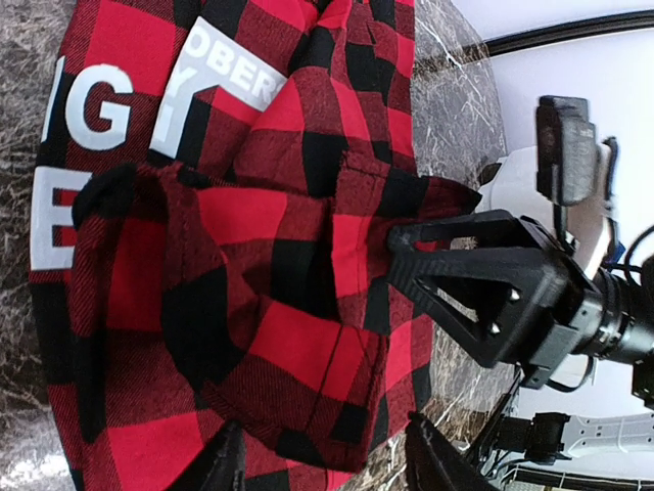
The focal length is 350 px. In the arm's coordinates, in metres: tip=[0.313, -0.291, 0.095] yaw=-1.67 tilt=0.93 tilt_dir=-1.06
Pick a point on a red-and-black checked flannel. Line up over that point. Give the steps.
Red-and-black checked flannel: pixel (226, 294)
Where the gripper would land: (199, 376)
Error right in the picture ≈ -0.005 m (measured in the arm's xy plane; from this camera angle, the point appears right of the landing spot)
Error up in the picture ≈ 0.040 m
Picture right, in the arm's axes = (cos(yaw), sin(yaw)) = (cos(-1.67), sin(-1.67)) = (-0.099, -0.995)
Picture up, in the arm's axes = (-sin(yaw), cos(yaw)) = (0.995, -0.099)
Move = error right × picture right + error up × picture up = -0.005 × (-0.099, -0.995) + 0.040 × (0.995, -0.099) = (0.040, 0.001) m
New position = tip + move = (0.313, -0.291) + (0.040, 0.001) = (0.353, -0.290) m
Length of the move = √(0.040² + 0.001²) = 0.040 m
Lined up already (within 0.02 m)? 0.040 ≥ 0.02, so no
